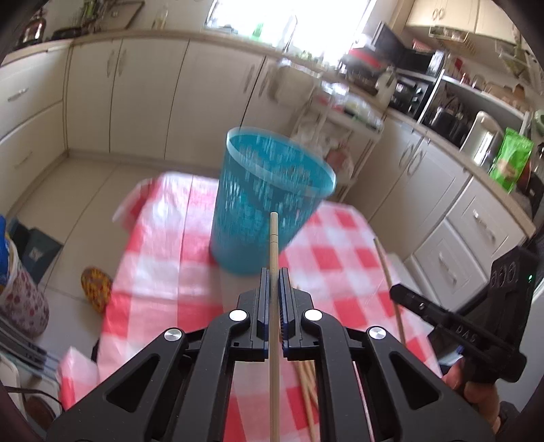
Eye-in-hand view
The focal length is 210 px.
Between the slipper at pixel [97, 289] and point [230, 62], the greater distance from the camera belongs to point [230, 62].
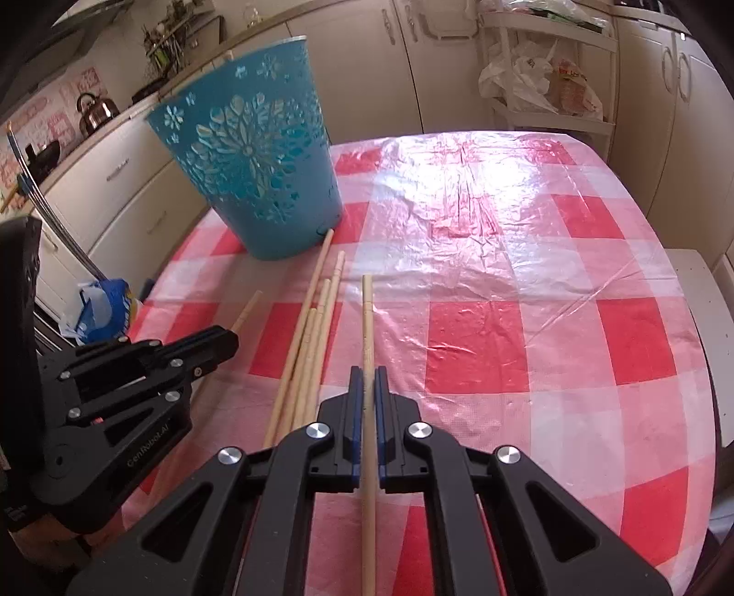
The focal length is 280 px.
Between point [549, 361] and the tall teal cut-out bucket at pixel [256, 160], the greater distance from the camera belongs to the tall teal cut-out bucket at pixel [256, 160].
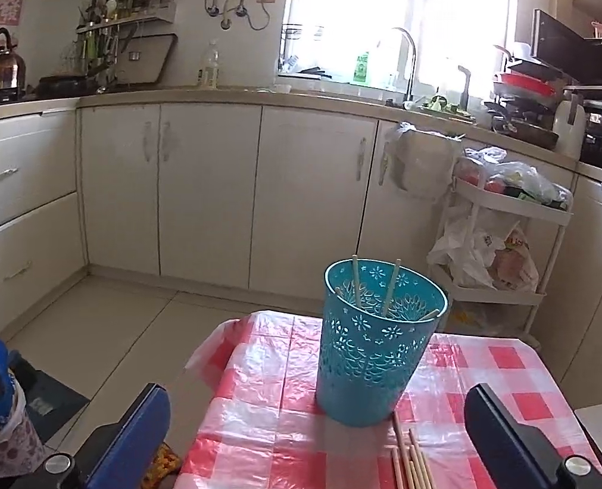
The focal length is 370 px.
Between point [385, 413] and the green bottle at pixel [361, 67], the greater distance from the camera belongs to the green bottle at pixel [361, 67].
